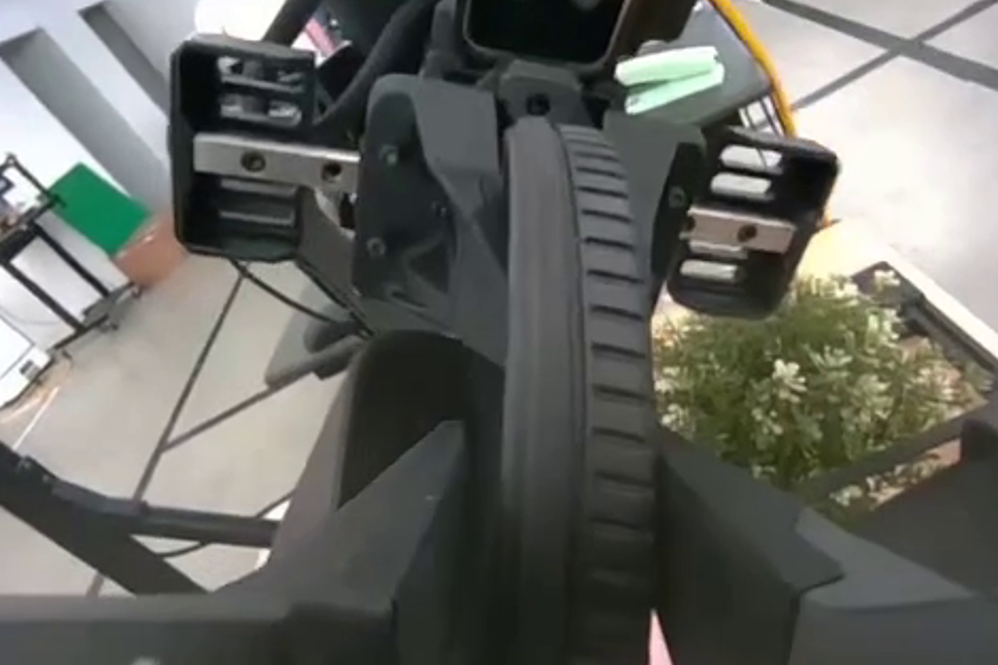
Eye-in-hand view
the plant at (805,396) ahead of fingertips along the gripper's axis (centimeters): 22.6
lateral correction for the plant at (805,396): right
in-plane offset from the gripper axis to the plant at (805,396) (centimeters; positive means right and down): 15.3, 10.4
